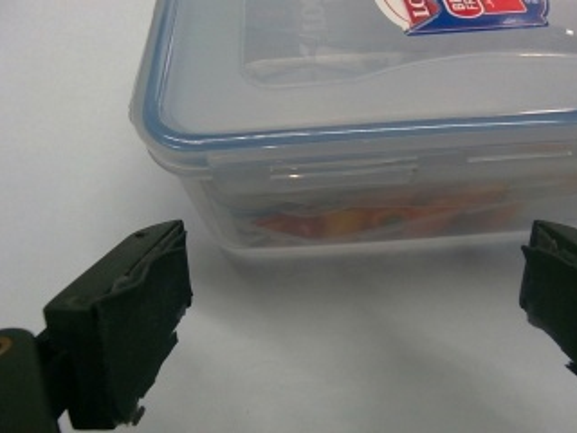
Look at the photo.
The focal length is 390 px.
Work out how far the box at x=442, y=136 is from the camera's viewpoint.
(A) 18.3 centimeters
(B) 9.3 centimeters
(B) 9.3 centimeters
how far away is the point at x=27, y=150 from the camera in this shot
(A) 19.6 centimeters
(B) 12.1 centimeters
(A) 19.6 centimeters
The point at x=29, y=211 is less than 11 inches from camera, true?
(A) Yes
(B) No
(A) Yes
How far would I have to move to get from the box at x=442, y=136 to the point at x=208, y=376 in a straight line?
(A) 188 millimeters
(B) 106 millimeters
(B) 106 millimeters
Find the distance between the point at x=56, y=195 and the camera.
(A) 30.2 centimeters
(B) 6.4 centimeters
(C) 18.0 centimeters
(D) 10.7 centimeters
(C) 18.0 centimeters
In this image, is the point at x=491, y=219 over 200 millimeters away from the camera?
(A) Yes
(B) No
(B) No
